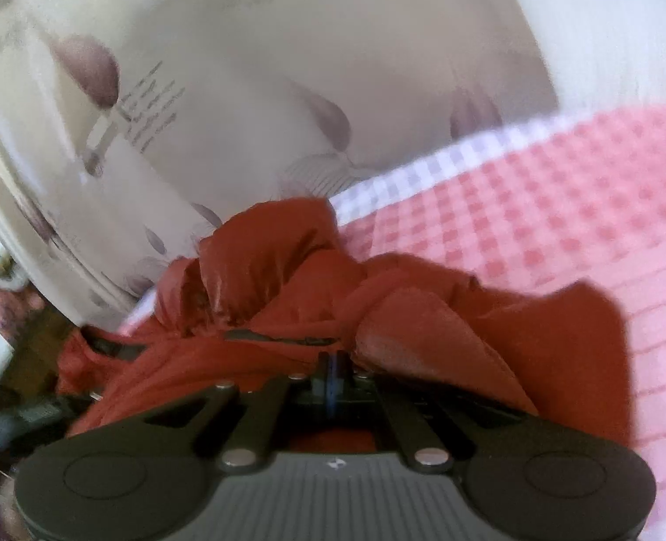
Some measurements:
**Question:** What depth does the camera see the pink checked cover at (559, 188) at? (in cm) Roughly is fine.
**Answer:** The pink checked cover at (559, 188) sits about 19 centimeters away.

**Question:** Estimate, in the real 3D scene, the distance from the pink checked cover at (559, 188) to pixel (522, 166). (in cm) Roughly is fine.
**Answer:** My estimate is 5 centimeters.

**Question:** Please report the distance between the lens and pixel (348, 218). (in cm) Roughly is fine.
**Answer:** The camera is 35 centimeters from pixel (348, 218).

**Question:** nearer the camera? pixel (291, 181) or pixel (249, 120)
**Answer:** Pixel (249, 120) is closer.

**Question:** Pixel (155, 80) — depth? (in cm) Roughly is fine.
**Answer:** Roughly 30 centimeters from the viewpoint.

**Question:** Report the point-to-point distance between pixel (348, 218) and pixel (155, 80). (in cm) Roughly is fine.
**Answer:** 30 centimeters

